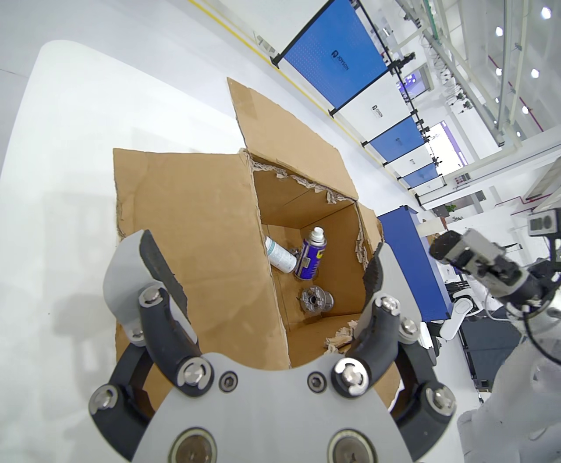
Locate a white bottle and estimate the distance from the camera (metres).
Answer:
[280,256], 0.392 metres

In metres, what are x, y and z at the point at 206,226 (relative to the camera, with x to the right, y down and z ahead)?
(-0.055, -0.009, 0.173)

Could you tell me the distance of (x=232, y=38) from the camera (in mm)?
2163

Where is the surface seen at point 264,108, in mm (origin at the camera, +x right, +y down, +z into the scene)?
(-11, -175, 280)

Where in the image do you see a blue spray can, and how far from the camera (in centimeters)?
(311, 258), 41.5 centimeters

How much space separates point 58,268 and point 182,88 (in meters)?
1.64

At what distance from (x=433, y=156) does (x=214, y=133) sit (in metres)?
6.22

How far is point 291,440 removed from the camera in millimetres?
47

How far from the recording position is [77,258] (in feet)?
0.70

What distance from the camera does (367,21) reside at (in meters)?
2.27

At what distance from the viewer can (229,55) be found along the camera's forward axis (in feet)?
6.54

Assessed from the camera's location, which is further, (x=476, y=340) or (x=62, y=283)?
(x=476, y=340)

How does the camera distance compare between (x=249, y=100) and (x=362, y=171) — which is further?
(x=362, y=171)

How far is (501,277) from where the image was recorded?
0.822 ft

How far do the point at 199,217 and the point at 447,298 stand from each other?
4.810ft

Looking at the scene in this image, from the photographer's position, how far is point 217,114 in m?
0.47

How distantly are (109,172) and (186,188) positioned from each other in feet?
0.57

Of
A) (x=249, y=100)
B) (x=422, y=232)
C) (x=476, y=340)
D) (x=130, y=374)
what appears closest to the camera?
(x=130, y=374)

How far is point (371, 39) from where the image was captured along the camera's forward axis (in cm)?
248.7
